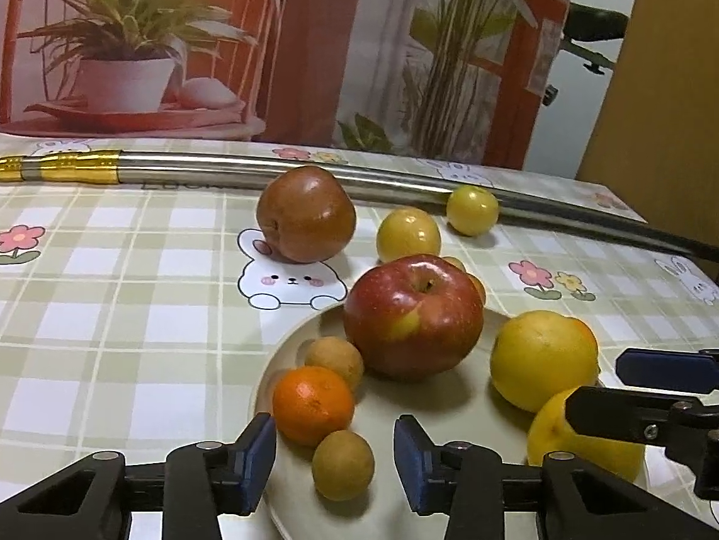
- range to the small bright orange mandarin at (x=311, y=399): 192 mm
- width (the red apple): 68 mm
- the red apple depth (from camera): 211 mm
